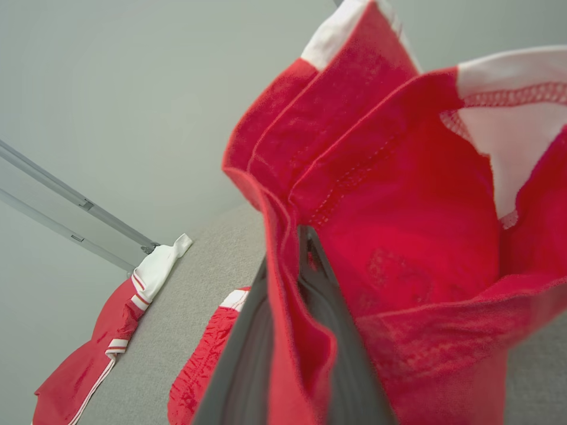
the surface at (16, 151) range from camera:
0.82 m.
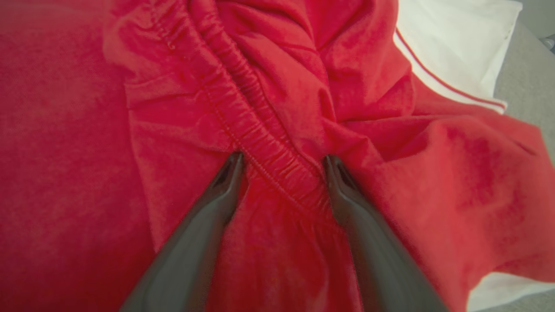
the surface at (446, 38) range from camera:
0.11 m.
